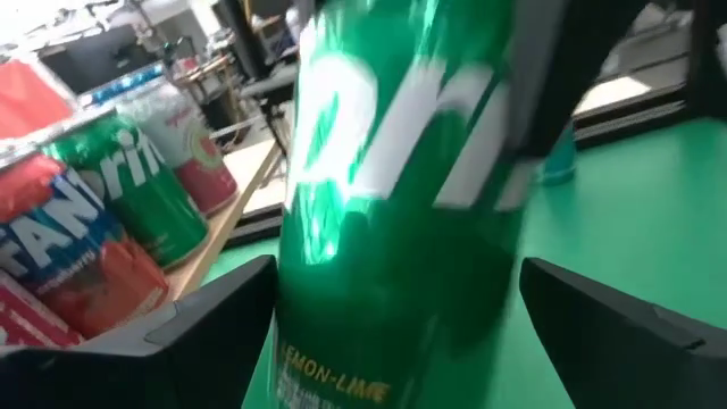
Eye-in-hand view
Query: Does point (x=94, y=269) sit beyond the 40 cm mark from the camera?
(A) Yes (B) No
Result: B
